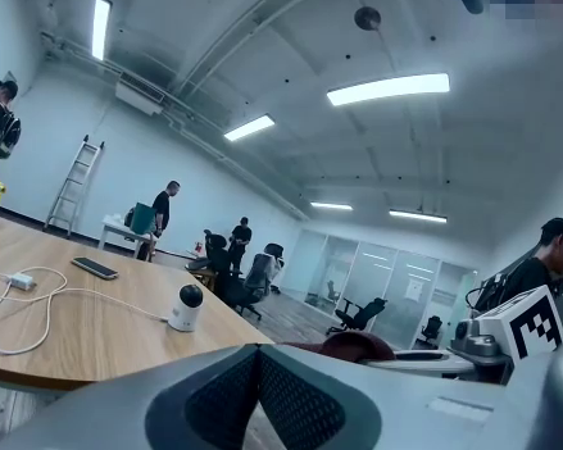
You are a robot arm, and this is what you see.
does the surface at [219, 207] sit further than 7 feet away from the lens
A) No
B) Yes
B

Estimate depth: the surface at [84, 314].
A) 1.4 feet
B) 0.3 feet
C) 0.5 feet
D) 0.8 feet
D

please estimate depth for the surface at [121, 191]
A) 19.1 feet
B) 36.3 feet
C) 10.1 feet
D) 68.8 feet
C

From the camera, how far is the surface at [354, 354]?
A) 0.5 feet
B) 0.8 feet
A

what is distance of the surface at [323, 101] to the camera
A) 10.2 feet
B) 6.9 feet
A

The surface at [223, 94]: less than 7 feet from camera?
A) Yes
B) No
B

